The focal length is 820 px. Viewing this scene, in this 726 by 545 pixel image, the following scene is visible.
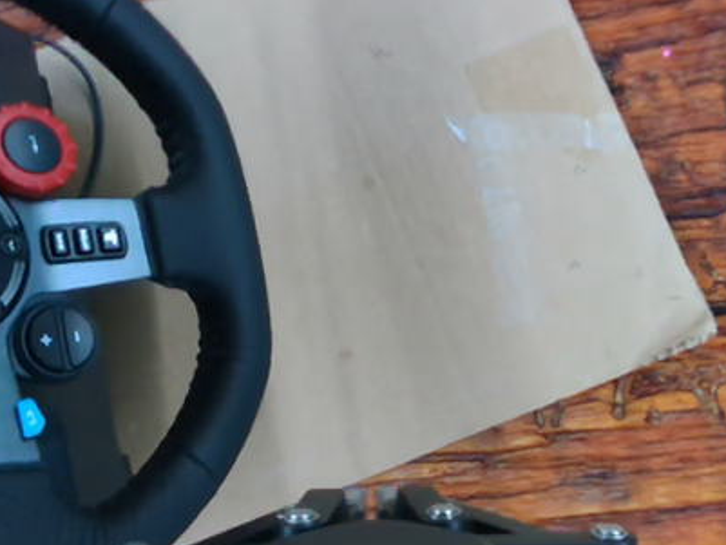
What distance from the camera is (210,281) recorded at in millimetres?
352

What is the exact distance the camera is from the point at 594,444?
434 millimetres

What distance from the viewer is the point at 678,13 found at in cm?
44.8

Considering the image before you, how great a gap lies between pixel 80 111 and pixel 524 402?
294 mm

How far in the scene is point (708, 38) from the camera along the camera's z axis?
445 mm

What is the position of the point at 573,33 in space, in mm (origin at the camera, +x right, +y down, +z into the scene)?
(115, -130, 449)

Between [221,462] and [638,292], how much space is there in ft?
0.782

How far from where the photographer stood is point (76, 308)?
1.063 feet

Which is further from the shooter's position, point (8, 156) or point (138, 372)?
point (138, 372)

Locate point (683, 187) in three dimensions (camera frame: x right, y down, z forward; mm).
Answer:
(173, -46, 440)

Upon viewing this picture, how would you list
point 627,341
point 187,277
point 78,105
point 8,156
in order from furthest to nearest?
1. point 78,105
2. point 627,341
3. point 187,277
4. point 8,156

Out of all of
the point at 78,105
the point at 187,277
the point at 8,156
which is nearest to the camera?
the point at 8,156

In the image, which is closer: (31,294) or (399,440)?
(31,294)

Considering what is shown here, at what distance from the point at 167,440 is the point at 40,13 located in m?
0.183

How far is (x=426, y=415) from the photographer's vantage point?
0.437 m

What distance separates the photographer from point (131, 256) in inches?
13.50

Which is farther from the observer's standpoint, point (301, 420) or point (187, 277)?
point (301, 420)

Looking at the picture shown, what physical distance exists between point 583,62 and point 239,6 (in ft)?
0.634

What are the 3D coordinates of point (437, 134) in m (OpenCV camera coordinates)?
(0.041, -0.075, 0.448)

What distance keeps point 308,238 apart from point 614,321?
0.171m

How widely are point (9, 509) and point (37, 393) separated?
0.154 feet

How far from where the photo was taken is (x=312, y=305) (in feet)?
1.464

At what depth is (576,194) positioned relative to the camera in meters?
0.440
